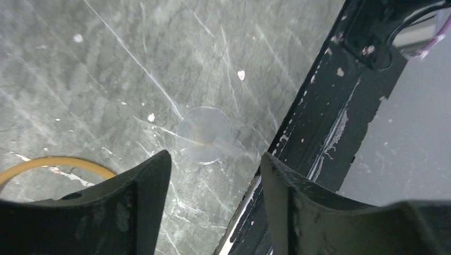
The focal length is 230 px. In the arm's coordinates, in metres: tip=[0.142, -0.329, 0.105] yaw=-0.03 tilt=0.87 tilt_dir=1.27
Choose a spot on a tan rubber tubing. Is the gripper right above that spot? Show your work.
Tan rubber tubing: at (24, 167)
Spot straight below the gripper: (191, 139)
Gap right in the image ≈ -0.148 m
Gap up in the image ≈ -0.020 m
Image right, in the arm's axes = (cos(yaw), sin(yaw)) = (cos(-0.03), sin(-0.03)) = (1.000, -0.030)
Image up, in the arm's axes = (-sin(yaw), cos(yaw)) = (0.030, 1.000)
Move = gap right * image right + gap up * image up = -0.148 * (1.000, -0.030) + (-0.020) * (0.030, 1.000) = (-0.149, -0.016) m
Target = tip + move = (0.142, -0.329) + (-0.149, -0.016) = (-0.007, -0.345) m
Distance to move = sqrt((-0.149)^2 + (-0.016)^2) = 0.150 m
Lined up (within 0.02 m)? 0.150 >= 0.02, so no
